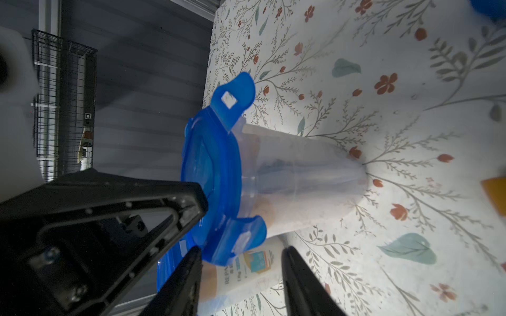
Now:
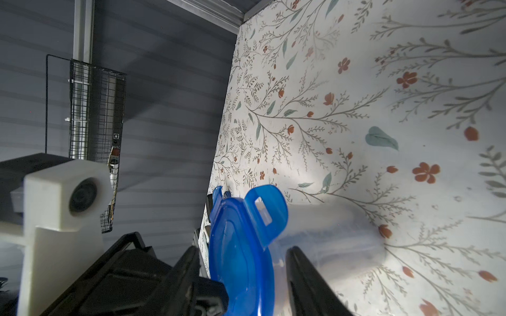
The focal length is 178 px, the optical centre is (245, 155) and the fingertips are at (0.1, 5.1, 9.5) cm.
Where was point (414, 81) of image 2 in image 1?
[370, 5]
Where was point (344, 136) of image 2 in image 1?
[313, 78]
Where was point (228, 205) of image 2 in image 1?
[199, 120]
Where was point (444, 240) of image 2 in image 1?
[406, 140]
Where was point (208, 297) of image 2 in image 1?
[178, 194]
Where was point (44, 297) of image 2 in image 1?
out of view
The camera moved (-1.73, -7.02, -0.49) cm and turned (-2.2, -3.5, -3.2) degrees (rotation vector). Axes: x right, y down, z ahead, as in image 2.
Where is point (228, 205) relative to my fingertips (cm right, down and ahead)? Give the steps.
In image 1: (199, 120)
Lens distortion: small
Without the rotation = (199, 120) rotated by (2.2, 3.5, 3.2) degrees = (212, 111)
Shift in y = 111 - 205 = -94 px
Pixels from centre = 111 - 155 = -44 px
Depth = (focal length * move down - pixels from centre * move ahead) / shift = (178 * (-7.02) - (-44) * (-0.49)) / (-94) = (-1249.56 - 21.56) / (-94) = -1271.12 / (-94) = 13.5 cm
Right of the camera ~ -1.3 cm
Down from the camera ~ 3.5 cm
From the fingertips = (right, down, depth) - fingertips = (-1.3, 3.5, 13.5) - (0.1, 5.1, 9.5) = (-1.4, -1.6, 4.0) cm
Between the fingers? no
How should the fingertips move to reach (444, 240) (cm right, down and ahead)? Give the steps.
In image 1: (406, 140)
Lens distortion: small
Without the rotation = (406, 140) rotated by (2.2, 3.5, 3.2) degrees = (428, 142)
Shift in y = 142 - 240 = -98 px
Pixels from centre = 142 - 155 = -13 px
Depth = (focal length * move down - pixels from centre * move ahead) / shift = (178 * (-7.02) - (-13) * (-0.49)) / (-98) = (-1249.56 - 6.37) / (-98) = -1255.93 / (-98) = 12.8 cm
Right of the camera ~ 14.5 cm
Down from the camera ~ 5.8 cm
From the fingertips = (right, down, depth) - fingertips = (14.5, 5.8, 12.8) - (0.1, 5.1, 9.5) = (14.4, 0.7, 3.3) cm
Between the fingers? no
